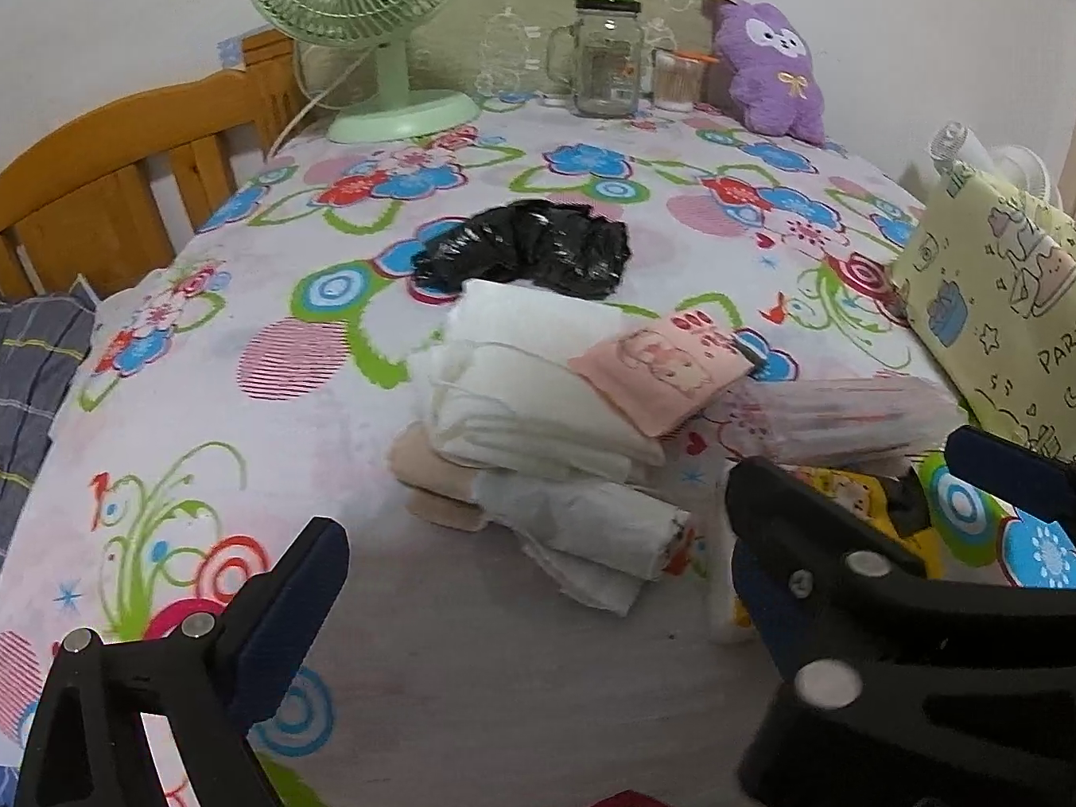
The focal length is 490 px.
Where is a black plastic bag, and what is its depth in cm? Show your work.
Position in the image: (569, 251)
Edges: (427, 243), (630, 252)
Span in pixels = √((630 − 427)² + (252 − 243)²) = 203 px
Real span ≈ 9.5 cm
Depth = focal length × real span ÷ span in pixels = 490 × 9.5 ÷ 203 = 22.9 cm
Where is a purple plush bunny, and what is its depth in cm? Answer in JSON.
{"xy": [777, 93], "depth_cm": 45.3}
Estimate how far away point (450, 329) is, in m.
0.172
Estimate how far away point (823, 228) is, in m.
0.301
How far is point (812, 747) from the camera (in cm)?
3.5
